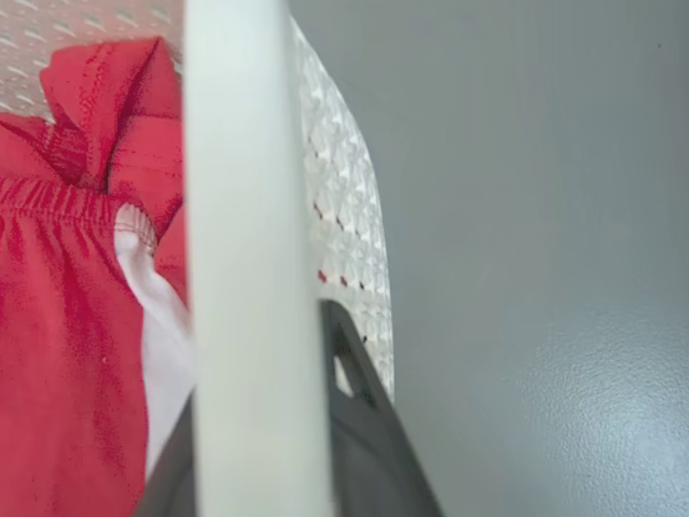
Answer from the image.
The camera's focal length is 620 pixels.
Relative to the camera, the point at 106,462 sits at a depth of 15 cm.
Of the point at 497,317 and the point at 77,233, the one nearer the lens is the point at 77,233.
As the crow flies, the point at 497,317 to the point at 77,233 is 12 cm.
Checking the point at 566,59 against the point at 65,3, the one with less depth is the point at 65,3.
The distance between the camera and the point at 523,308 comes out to 18 cm.
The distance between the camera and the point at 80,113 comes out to 16 cm.
